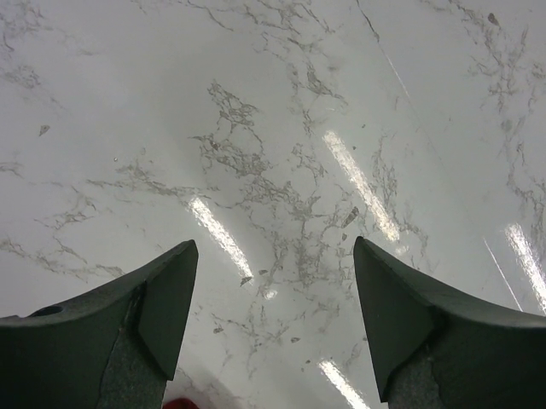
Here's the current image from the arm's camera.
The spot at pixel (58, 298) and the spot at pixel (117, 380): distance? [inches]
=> 11.9in
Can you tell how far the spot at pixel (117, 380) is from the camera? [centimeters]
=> 7.7cm
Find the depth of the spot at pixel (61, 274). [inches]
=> 12.4in
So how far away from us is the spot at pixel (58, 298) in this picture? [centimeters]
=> 31.9cm
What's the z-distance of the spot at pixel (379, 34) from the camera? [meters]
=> 0.312m
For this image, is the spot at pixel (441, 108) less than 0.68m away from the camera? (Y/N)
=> Y
